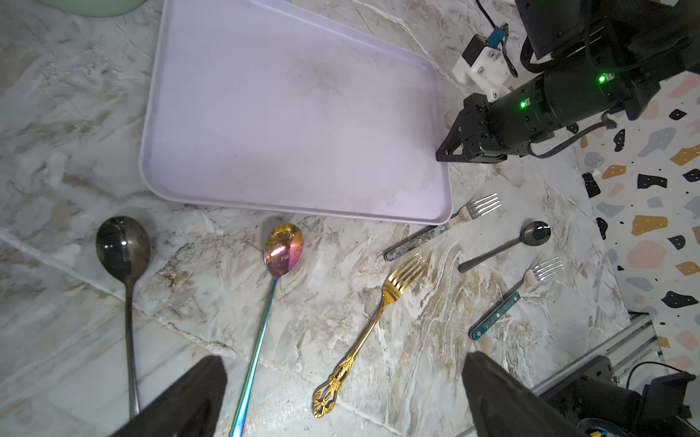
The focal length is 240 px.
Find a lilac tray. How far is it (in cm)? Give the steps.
Location: (295, 113)
Edges: (149, 94), (443, 120)
Apparent size = √((443 - 149)² + (120 - 94)²) = 295 px
Actual size ≈ 39.3 cm
Distance from the camera = focal length × actual size / apparent size = 240 × 39.3 / 295 = 32.0 cm
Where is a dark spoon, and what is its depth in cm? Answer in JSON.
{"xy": [122, 242], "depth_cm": 20.5}
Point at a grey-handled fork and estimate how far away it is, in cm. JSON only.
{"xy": [443, 227], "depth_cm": 36.3}
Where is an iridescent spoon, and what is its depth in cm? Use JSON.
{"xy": [284, 245], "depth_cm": 25.0}
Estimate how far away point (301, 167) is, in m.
0.295
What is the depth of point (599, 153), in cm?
57.0
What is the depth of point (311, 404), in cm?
25.3
